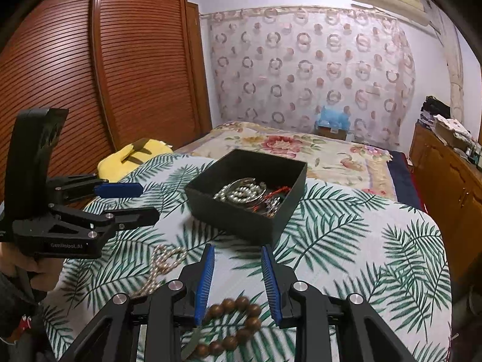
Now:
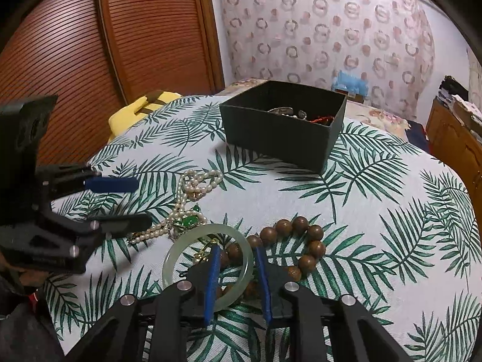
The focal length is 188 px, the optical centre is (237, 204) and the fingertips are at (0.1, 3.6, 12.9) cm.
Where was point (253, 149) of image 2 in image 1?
[214, 226]
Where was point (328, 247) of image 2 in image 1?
[265, 321]
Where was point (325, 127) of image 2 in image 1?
[269, 215]
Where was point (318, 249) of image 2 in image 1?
[253, 324]
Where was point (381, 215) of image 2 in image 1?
[326, 288]
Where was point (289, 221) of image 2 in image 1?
[233, 300]
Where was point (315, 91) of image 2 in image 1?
[276, 160]
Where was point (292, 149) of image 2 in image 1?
[244, 231]
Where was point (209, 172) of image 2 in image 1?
[176, 248]
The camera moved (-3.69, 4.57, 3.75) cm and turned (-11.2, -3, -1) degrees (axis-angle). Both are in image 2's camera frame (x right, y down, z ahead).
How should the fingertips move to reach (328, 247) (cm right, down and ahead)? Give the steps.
Same point in image 1: (265, 321)
Lens distortion: too large to triangulate
Depth ≈ 13.4 cm
Right of the camera ≈ 7.2 cm
Down from the camera ≈ 3.5 cm
From the fingertips = (right, down, depth) - fingertips = (7.2, 3.5, 13.4) - (0.1, 3.6, 12.9) = (7.1, -0.1, 0.5) cm
Between the fingers? no
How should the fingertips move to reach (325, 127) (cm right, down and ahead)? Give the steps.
Same point in image 1: (269, 215)
Lens distortion: too large to triangulate
Depth ≈ 14.1 cm
Right of the camera ≈ 7.7 cm
Down from the camera ≈ -6.7 cm
From the fingertips = (right, down, depth) - fingertips = (7.7, -6.7, 14.1) - (0.1, 3.6, 12.9) = (7.6, -10.3, 1.2) cm
Between the fingers? no
